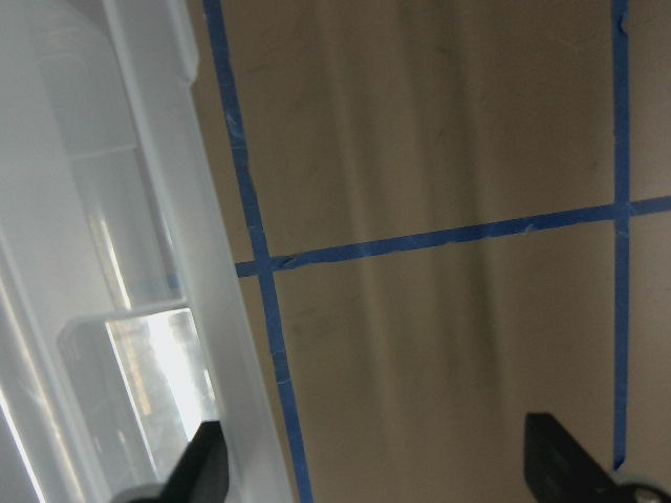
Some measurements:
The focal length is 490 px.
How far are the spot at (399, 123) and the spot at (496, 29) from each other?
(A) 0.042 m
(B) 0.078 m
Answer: B
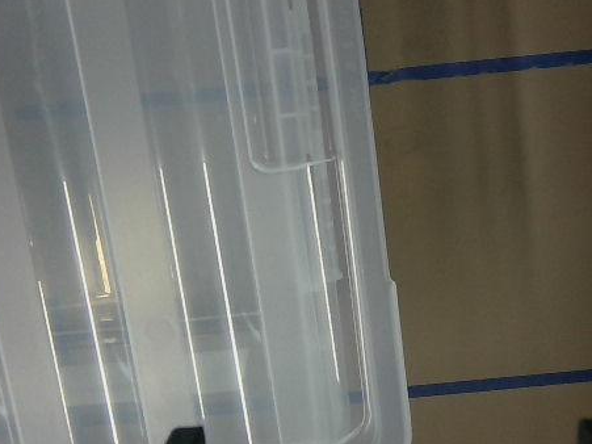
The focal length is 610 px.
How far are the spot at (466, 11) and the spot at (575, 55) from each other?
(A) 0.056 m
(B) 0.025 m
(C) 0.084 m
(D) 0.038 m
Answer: C
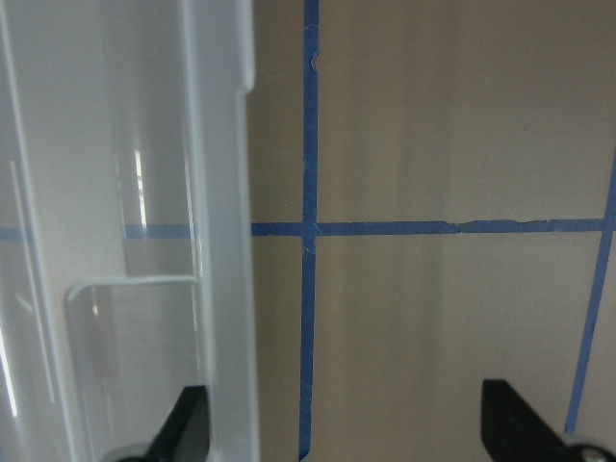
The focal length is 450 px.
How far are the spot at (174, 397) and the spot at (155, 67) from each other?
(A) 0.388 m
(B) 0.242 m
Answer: B
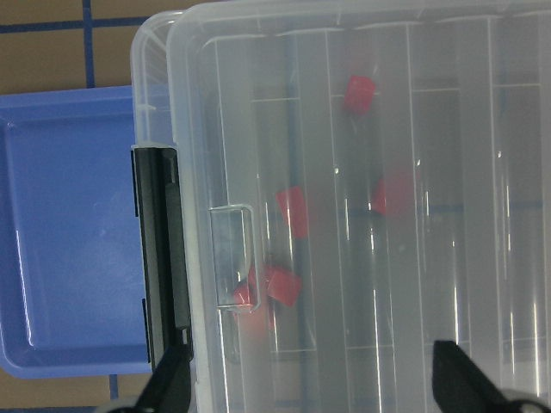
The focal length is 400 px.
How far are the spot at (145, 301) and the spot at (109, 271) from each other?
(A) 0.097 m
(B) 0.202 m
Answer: B
